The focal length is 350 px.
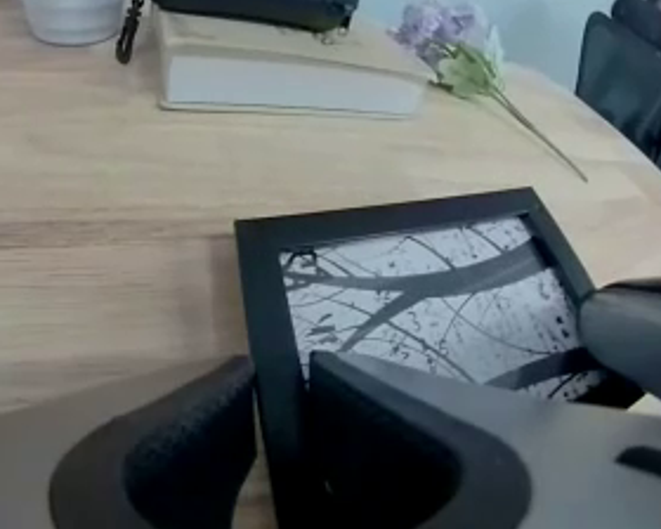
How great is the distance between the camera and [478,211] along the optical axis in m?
0.16

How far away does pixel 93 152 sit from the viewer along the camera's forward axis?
153mm

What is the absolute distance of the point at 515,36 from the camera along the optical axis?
1.10 m

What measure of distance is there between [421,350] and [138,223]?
129 mm

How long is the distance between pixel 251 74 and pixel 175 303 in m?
0.15

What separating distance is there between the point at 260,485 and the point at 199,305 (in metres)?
0.07

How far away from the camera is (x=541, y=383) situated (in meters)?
0.14

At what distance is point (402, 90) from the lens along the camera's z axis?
26.6 cm

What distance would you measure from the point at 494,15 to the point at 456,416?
4.505 ft

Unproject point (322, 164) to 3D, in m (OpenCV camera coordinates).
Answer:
(-0.004, -0.061, 0.213)

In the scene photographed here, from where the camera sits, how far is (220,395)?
0.292ft

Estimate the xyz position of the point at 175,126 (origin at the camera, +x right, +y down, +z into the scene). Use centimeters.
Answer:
(-9.1, -8.0, 18.7)

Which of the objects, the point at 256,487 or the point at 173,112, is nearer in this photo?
the point at 256,487

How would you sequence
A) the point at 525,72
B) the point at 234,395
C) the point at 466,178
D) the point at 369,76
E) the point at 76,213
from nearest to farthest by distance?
the point at 234,395 → the point at 76,213 → the point at 369,76 → the point at 466,178 → the point at 525,72

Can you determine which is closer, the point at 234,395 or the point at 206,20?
the point at 234,395

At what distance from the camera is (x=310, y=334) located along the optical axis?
0.13 metres

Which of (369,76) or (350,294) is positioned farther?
(369,76)

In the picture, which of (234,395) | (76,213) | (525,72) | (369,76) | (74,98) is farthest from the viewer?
(525,72)

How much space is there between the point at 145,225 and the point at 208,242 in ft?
0.10

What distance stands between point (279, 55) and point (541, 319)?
0.20 meters

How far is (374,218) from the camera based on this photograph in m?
0.14

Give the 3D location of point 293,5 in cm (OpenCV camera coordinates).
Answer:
(-2.2, -17.9, 20.6)

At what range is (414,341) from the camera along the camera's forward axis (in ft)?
0.46
